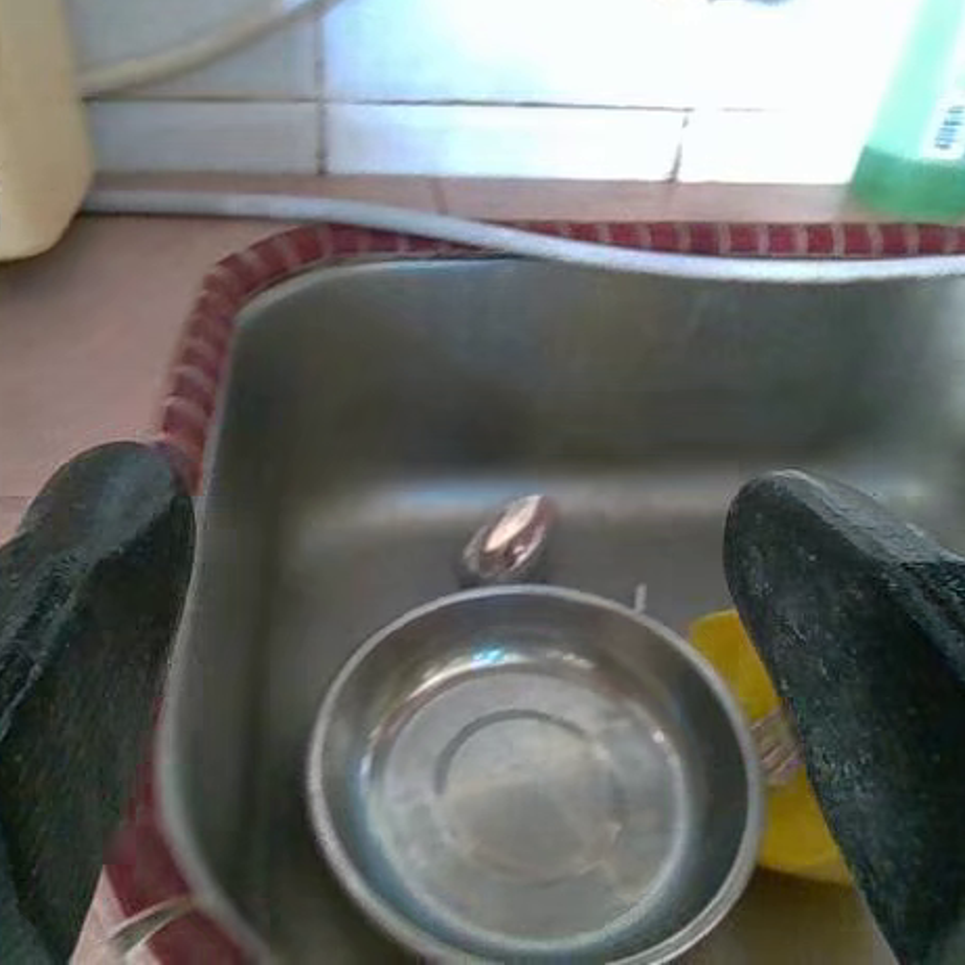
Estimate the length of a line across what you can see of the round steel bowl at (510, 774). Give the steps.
Actual span ≈ 16.6 cm
Endpoints: (306, 774), (756, 774)
Span in the image = 756 − 306 = 450 px
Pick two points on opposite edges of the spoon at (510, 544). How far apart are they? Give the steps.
Actual span ≈ 3.0 cm
Endpoints: (490, 524), (533, 567)
Span in the image = √((533 − 490)² + (567 − 524)²) = 61 px
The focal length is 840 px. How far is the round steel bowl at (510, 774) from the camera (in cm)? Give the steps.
Distance = focal length × actual span ÷ span in the image = 840 × 16.6 ÷ 450 = 31.0 cm
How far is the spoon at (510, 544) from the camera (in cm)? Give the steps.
Distance = focal length × actual span ÷ span in the image = 840 × 3.0 ÷ 61 = 41.3 cm
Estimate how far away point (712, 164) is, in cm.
46.0
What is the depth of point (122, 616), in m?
0.08
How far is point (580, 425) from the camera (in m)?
0.44
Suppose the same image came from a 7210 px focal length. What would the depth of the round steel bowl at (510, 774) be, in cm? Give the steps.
Distance = focal length × actual span ÷ span in the image = 7210 × 16.6 ÷ 450 = 266.0 cm
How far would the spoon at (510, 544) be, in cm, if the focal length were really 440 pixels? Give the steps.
Distance = focal length × actual span ÷ span in the image = 440 × 3.0 ÷ 61 = 21.6 cm
